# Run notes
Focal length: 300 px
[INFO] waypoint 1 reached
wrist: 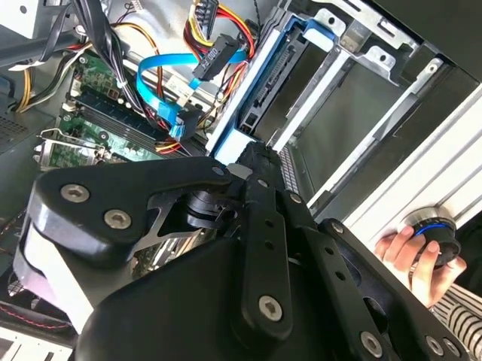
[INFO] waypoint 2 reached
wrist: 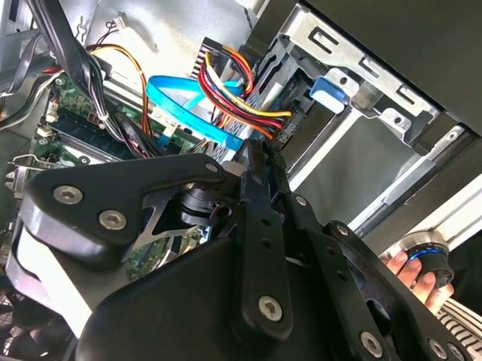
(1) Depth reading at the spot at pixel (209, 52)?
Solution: around 15.0 centimeters
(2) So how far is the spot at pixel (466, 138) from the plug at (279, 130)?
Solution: around 8.7 centimeters
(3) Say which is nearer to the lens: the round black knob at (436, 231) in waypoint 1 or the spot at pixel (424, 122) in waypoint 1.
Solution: the spot at pixel (424, 122) in waypoint 1
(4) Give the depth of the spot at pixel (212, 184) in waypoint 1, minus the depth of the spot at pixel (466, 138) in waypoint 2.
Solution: -3.2 centimeters
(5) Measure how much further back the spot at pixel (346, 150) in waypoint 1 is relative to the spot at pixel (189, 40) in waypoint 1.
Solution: around 8.4 centimeters
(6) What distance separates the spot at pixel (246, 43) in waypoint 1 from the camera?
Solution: around 22.4 centimeters
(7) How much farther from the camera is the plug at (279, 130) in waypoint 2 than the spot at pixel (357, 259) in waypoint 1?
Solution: 4.5 centimeters
